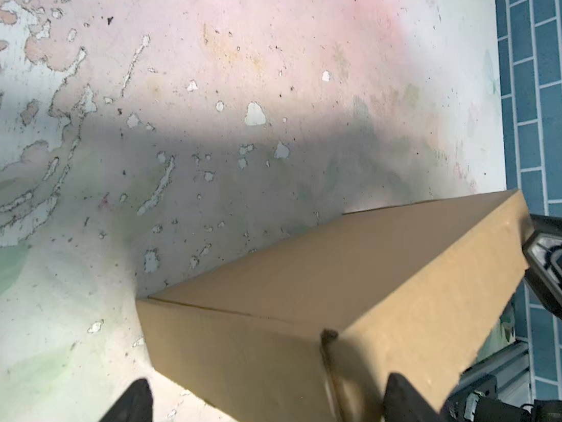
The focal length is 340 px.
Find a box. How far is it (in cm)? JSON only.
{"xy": [286, 334], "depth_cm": 10.4}
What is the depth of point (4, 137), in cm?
16.4
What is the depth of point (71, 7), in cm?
18.7
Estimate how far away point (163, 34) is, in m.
0.220
